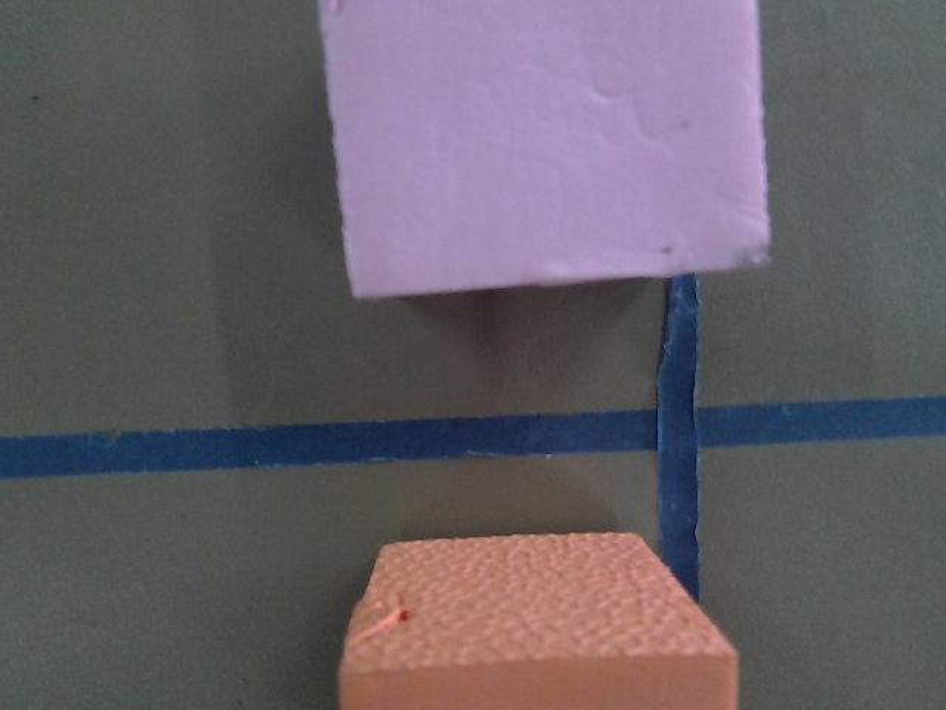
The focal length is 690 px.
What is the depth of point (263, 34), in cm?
15.4
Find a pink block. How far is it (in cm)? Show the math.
Location: (526, 141)
Edge pixels: (336, 149), (761, 128)
Span in the image = sqrt((761 - 336)^2 + (149 - 128)^2) = 426 px
Real span: about 6.2 cm
Depth = focal length * real span / span in the image = 690 * 6.2 / 426 = 10.0 cm
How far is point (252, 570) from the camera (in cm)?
16.5
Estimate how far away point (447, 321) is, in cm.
16.1
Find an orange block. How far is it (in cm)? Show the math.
Location: (537, 621)
Edge pixels: (351, 621), (710, 621)
Span in the image = 710 - 351 = 359 px
Real span: about 5.8 cm
Depth = focal length * real span / span in the image = 690 * 5.8 / 359 = 11.1 cm
